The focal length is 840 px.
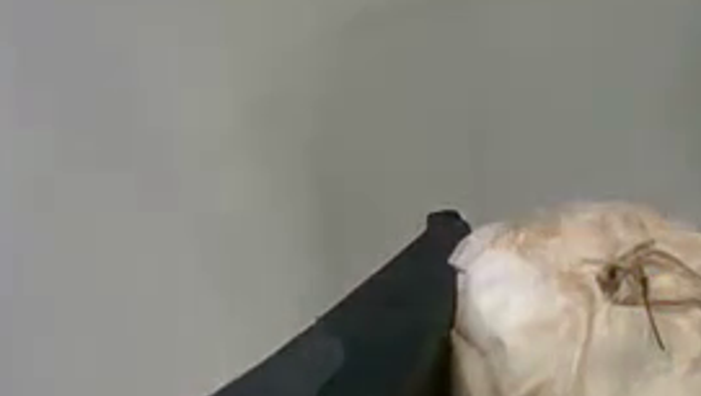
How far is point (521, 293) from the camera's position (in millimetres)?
76

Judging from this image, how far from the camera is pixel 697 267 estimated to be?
0.252 ft

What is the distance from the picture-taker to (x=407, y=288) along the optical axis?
0.278ft

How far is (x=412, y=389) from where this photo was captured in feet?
0.232

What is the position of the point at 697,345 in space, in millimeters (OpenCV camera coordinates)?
(30, 13, 71)

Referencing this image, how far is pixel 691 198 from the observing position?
13.7 cm

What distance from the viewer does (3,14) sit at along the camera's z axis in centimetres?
15.0

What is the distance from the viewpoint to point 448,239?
0.317 ft

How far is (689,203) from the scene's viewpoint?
13.7cm

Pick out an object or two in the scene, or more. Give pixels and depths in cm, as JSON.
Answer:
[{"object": "white garlic bulb", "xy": [619, 384], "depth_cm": 7.1}]
